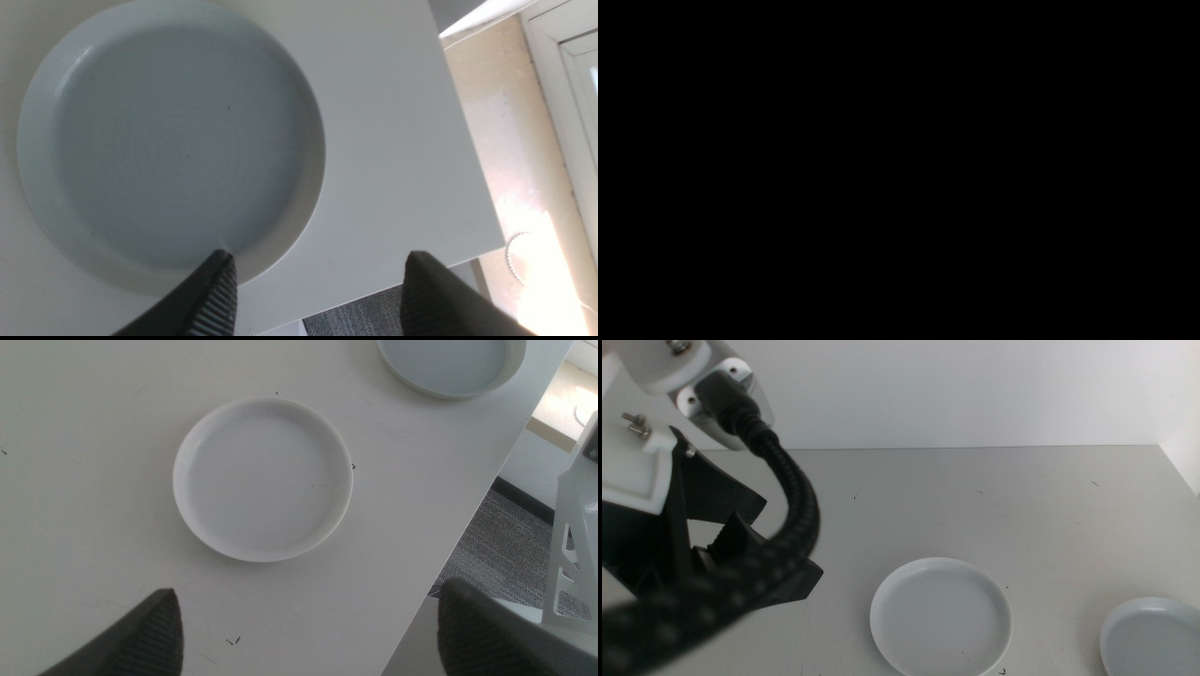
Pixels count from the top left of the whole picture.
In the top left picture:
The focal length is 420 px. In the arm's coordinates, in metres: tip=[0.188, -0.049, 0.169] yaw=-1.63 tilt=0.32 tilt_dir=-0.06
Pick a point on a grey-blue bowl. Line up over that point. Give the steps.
Grey-blue bowl: pixel (173, 140)
Going straight down, the gripper lands at: (309, 211)
Error right in the picture ≈ -0.089 m
Error up in the picture ≈ 0.042 m
Picture right, in the arm's axes = (cos(yaw), sin(yaw)) = (cos(-1.63), sin(-1.63)) = (-0.059, -0.998)
Picture up, in the arm's axes = (-sin(yaw), cos(yaw)) = (0.998, -0.059)
Move = error right × picture right + error up × picture up = -0.089 × (-0.059, -0.998) + 0.042 × (0.998, -0.059) = (0.047, 0.086) m
Goal = tip + move = (0.188, -0.049) + (0.047, 0.086) = (0.235, 0.037) m
Distance to move = √(0.047² + 0.086²) = 0.098 m
Lined up already (within 0.02 m)? 0.098 ≥ 0.02, so no
